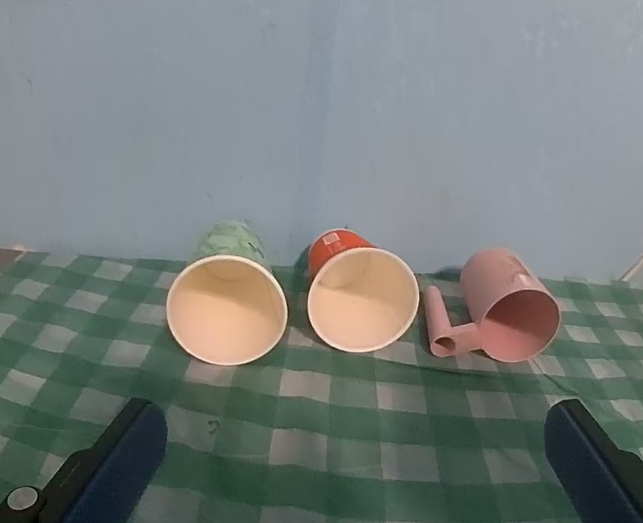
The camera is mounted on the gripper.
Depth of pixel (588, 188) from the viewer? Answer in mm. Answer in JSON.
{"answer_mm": 453}
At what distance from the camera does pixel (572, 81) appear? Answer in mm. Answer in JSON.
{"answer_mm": 396}
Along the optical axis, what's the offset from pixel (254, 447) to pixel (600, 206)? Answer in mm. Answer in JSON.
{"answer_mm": 198}
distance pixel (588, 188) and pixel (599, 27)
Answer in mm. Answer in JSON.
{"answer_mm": 186}
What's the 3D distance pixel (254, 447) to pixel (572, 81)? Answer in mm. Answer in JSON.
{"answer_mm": 449}
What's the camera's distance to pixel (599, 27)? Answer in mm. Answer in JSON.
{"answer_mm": 366}
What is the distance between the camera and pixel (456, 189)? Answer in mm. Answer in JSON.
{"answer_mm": 451}
